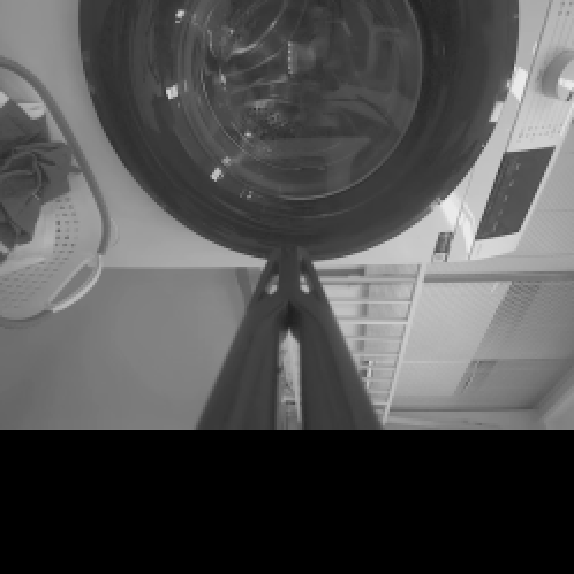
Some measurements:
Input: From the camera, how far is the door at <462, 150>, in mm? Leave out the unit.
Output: 369
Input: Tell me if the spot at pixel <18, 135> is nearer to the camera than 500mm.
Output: yes
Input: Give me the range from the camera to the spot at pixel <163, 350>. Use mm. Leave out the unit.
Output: 914
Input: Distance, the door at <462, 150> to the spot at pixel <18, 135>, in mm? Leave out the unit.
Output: 553
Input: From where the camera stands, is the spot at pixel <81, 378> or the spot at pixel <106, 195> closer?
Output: spot at pixel <106, 195>
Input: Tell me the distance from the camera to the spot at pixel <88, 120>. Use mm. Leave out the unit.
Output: 419
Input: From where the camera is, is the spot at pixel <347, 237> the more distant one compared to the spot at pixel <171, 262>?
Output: no
